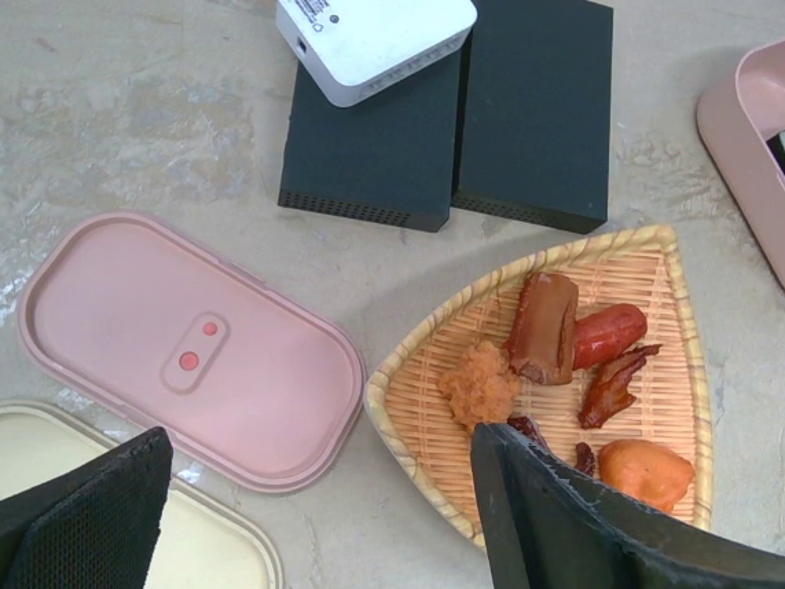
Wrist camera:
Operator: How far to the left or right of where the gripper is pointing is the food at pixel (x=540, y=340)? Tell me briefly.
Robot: Maybe 4.0 inches right.
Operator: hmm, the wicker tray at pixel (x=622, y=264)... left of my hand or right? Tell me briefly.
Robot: Right, I think.
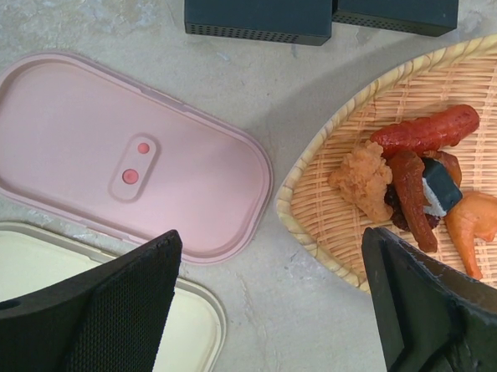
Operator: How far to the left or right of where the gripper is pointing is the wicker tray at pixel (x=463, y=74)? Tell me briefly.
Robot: Maybe 5.4 inches right.
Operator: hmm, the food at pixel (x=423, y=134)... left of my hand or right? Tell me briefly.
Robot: Right, I think.
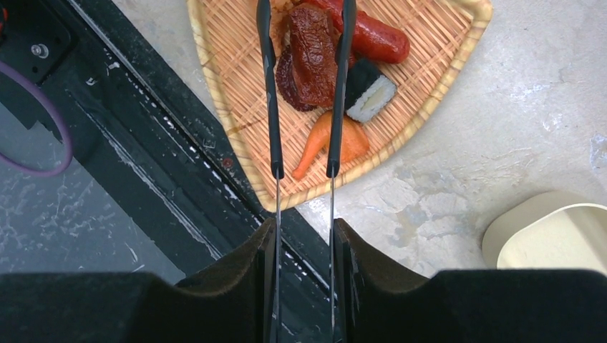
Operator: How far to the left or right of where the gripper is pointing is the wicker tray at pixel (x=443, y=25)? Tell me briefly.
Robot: Maybe 4.1 inches right.
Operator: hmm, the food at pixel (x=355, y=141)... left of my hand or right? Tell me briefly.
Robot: Right, I think.
